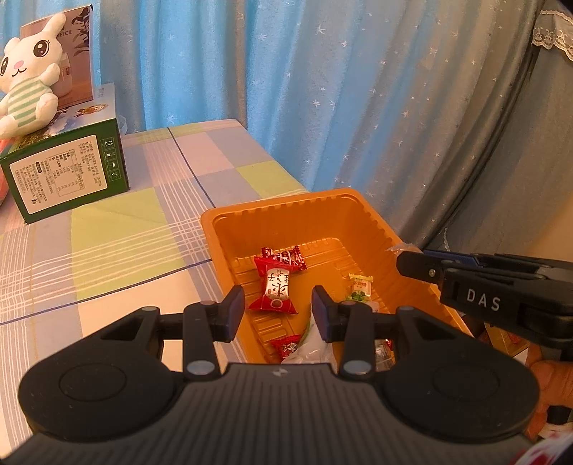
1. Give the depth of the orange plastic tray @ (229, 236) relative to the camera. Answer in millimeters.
309
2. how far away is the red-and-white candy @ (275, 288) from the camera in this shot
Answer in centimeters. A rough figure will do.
27
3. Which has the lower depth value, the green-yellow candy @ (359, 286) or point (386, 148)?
green-yellow candy @ (359, 286)
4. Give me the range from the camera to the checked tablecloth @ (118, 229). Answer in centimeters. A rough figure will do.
33
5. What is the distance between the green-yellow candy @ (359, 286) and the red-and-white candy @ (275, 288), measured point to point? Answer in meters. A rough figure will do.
0.11
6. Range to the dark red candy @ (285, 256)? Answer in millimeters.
324
